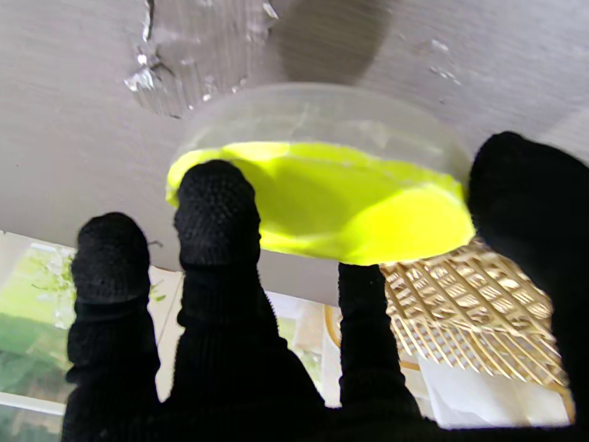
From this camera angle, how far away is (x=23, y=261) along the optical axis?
0.497m

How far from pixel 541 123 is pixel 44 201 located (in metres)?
0.398

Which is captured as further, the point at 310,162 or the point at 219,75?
the point at 219,75

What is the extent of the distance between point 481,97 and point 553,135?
0.041 metres

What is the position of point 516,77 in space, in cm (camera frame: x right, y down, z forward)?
(8.2, -5.3, 13.1)

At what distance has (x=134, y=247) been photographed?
0.086m

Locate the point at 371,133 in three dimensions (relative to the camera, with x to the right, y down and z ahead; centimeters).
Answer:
(1.7, -1.9, 7.6)

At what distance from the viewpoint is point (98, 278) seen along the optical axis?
0.269 feet

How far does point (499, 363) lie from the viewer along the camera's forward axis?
367mm

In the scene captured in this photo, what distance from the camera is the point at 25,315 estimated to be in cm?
46.6

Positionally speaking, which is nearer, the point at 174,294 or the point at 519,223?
the point at 519,223

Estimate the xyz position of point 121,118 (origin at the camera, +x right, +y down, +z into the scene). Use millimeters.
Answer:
(-101, -59, 185)

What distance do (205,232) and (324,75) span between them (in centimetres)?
9.8

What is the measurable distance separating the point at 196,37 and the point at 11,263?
563 mm

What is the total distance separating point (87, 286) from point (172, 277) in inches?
18.79

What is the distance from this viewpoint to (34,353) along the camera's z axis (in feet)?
1.473

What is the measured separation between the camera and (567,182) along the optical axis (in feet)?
0.205

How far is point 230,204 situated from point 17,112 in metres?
0.208

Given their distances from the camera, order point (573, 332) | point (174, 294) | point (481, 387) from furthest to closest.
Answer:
point (481, 387) → point (174, 294) → point (573, 332)

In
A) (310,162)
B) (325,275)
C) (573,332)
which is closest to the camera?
(573,332)

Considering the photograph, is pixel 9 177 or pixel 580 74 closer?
pixel 580 74

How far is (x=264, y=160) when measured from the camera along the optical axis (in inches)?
3.25

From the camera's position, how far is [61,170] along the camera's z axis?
0.826 feet
